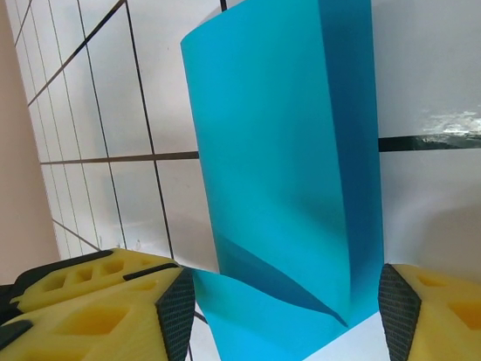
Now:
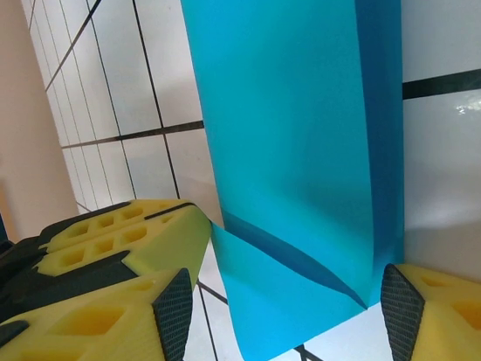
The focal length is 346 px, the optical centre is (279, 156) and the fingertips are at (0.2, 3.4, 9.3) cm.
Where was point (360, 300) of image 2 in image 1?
[341, 319]
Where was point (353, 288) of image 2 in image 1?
[334, 307]
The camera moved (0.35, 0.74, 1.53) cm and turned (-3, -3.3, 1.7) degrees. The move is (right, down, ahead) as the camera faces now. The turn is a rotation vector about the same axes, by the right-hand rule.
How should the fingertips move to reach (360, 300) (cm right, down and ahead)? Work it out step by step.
Same point in image 1: (341, 319)
Lens distortion: small
Corrected for the turn = (341, 319) rotated by (3, 3.3, -1.7) degrees = (365, 297)
Shift in x = 365 − 360 = 5 px, too small to triangulate
Depth by eye ≈ 9.8 cm
Right of the camera = (x − centre x) × depth ÷ focal length = (360 − 279) × 9.8 ÷ 346 = 2.3 cm
Down from the camera = (y − centre y) × depth ÷ focal length = (300 − 156) × 9.8 ÷ 346 = 4.1 cm
From the fingertips = (right, down, depth) − fingertips = (2.3, 4.1, 9.8) − (0.2, 3.4, 9.3) = (2.1, 0.7, 0.5) cm
Would closing now pinch that exact spot? maybe
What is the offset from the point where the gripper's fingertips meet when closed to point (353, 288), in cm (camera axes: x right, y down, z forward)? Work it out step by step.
Same point in image 1: (334, 307)
Lens distortion: small
Corrected for the turn = (334, 307) rotated by (3, 3.3, -1.7) degrees = (357, 285)
Shift in x = 357 − 353 = 4 px, too small to triangulate
Depth by eye ≈ 9.8 cm
Right of the camera = (x − centre x) × depth ÷ focal length = (353 − 279) × 9.8 ÷ 346 = 2.1 cm
Down from the camera = (y − centre y) × depth ÷ focal length = (288 − 156) × 9.8 ÷ 346 = 3.7 cm
From the fingertips = (right, down, depth) − fingertips = (2.1, 3.7, 9.8) − (0.2, 3.4, 9.3) = (1.9, 0.3, 0.5) cm
Would closing now pinch that exact spot? yes
